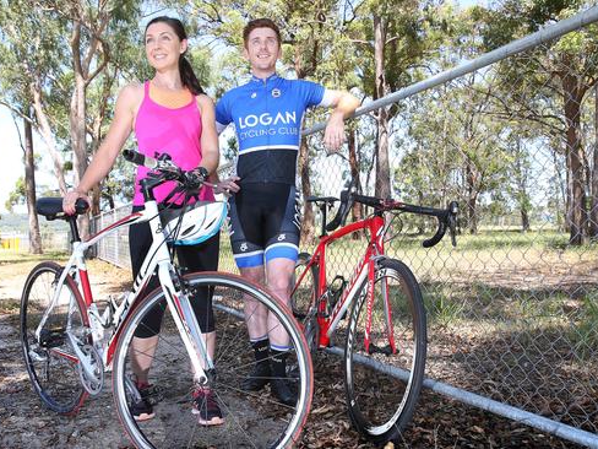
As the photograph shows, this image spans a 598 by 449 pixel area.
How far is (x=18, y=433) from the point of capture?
2903 mm

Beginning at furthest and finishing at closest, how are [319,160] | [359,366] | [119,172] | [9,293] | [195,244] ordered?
[119,172] > [9,293] > [319,160] > [359,366] > [195,244]

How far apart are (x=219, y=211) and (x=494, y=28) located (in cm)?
1547

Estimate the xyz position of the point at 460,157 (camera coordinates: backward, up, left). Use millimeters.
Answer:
(-3020, 358, -863)

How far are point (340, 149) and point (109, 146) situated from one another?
1.21 m

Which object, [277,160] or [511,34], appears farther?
[511,34]

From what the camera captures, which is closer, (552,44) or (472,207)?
(552,44)

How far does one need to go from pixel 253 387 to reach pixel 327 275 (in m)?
0.78

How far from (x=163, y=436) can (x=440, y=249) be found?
1.98 m

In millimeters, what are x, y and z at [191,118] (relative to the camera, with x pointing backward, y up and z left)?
(-2928, 549, 556)

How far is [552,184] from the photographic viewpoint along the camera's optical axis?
7.92 ft

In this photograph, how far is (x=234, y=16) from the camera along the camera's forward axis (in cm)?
1870

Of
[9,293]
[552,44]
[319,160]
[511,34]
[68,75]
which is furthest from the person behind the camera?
[68,75]

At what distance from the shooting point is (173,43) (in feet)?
9.59

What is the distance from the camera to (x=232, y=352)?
3648 millimetres

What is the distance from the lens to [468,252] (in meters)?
3.22

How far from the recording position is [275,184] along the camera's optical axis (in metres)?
2.97

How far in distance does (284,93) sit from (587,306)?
3.29 meters

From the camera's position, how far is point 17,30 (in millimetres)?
16520

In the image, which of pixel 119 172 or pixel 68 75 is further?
pixel 119 172

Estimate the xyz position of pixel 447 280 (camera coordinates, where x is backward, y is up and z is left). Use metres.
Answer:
(-6.30, -0.62, -1.66)

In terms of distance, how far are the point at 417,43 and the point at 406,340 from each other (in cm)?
1854

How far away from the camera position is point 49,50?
17330 millimetres
